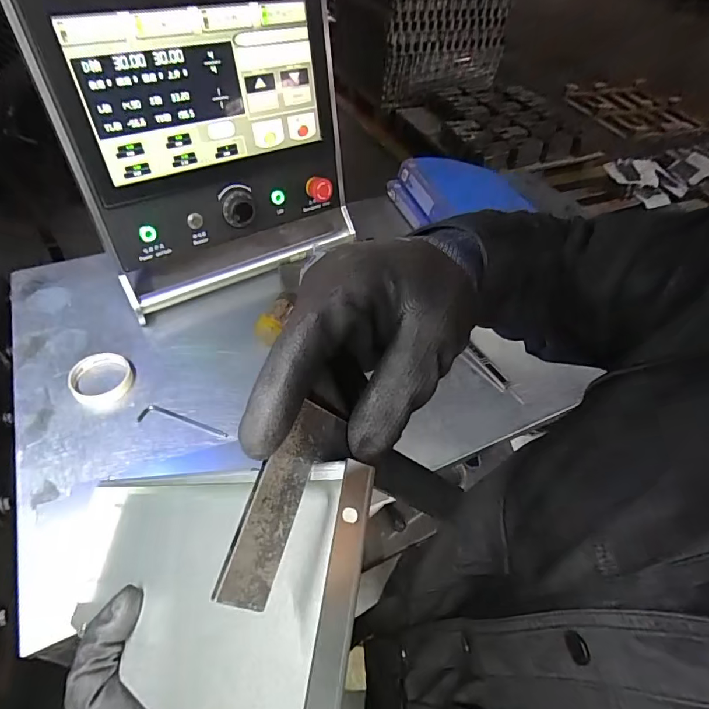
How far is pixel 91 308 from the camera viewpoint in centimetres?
78.2

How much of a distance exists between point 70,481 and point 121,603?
1.150ft

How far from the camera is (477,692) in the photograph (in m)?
0.308

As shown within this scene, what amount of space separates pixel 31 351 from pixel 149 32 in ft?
1.639

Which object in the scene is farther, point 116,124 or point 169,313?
point 169,313

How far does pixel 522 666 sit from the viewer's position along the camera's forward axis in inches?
10.52

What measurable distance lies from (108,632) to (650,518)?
0.324 meters

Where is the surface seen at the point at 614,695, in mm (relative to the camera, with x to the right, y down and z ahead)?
(122, 159, 213)

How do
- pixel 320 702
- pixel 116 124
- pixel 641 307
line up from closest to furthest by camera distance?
pixel 320 702 < pixel 641 307 < pixel 116 124

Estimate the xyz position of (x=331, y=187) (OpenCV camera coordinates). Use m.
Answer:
(-0.042, -0.303, 0.826)

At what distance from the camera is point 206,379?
0.696 m

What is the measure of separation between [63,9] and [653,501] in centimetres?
77.9

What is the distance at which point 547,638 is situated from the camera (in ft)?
0.836

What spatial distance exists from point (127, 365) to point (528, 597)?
630 mm

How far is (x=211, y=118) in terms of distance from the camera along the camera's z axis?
2.247 feet

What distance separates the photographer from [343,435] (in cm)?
20.3

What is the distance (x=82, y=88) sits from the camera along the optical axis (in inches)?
22.94

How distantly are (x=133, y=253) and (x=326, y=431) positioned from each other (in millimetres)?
643

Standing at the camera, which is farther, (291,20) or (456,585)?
(291,20)

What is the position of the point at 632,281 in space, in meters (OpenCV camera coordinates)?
(0.198, -0.052, 0.323)

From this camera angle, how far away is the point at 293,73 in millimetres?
724

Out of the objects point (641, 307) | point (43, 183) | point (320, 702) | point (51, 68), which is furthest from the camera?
point (43, 183)

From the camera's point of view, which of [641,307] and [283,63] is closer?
[641,307]
